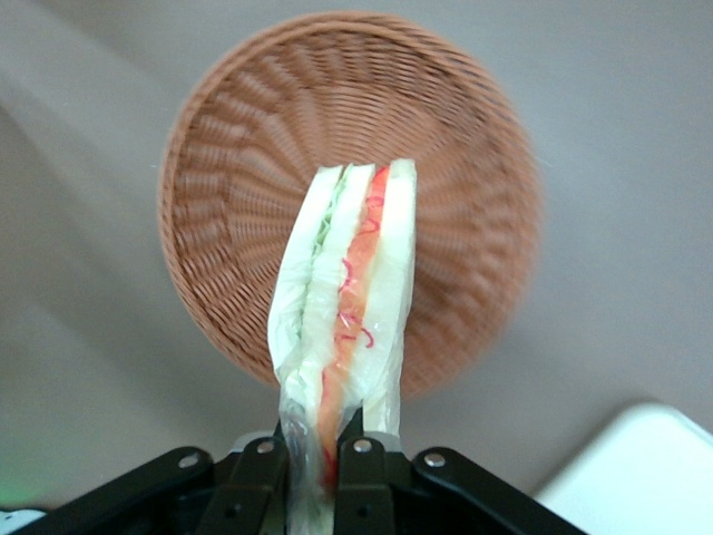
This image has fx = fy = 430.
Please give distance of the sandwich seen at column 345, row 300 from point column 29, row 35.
~0.450 m

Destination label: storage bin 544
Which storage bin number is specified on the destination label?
Storage bin 544

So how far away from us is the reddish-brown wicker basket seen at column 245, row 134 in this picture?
~0.361 m

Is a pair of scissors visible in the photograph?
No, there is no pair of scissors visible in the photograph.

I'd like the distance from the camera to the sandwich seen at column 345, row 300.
~0.151 m

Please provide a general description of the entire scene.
A black gripper holds a sandwich in clear wrapping in front of a round, reddish-brown wicker basket. The basket rests on a plain grey surface. Part of a white object with a rounded corner is visible at the lower right.

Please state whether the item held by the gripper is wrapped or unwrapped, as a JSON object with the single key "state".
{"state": "wrapped"}

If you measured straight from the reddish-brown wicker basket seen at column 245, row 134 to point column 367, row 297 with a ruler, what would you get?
~0.262 m

